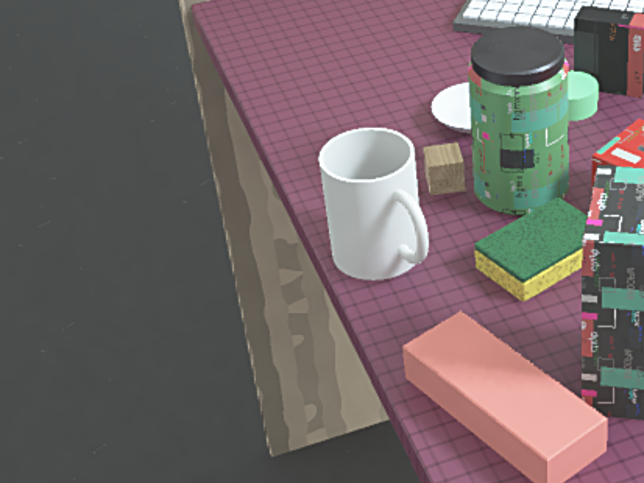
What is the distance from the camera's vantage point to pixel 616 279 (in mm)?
916

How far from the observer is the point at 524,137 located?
1144 mm

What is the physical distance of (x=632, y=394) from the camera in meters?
0.980

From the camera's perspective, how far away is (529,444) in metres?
0.942

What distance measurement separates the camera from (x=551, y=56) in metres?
1.123

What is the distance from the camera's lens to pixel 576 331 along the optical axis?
1078 millimetres

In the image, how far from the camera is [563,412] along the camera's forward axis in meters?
0.962

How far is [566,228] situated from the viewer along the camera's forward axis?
3.736 feet

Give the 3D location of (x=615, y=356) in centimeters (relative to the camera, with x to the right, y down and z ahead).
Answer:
(21.0, 8.3, 96.0)

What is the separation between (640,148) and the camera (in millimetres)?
1148
